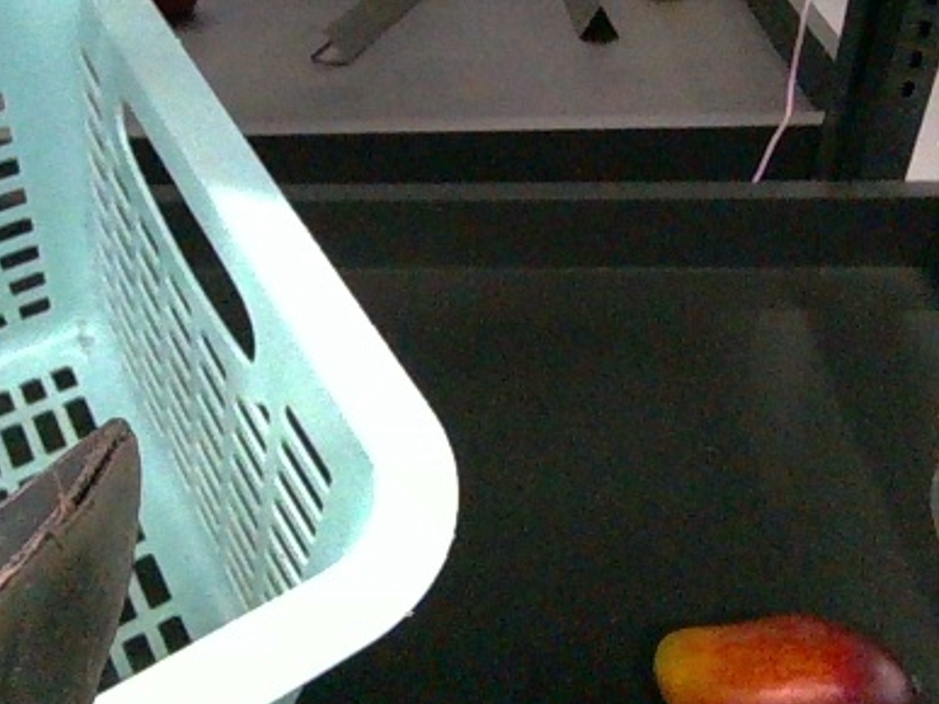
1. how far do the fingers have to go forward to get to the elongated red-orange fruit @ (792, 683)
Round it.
I'd say 22 cm.
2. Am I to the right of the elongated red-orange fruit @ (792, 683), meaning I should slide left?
No
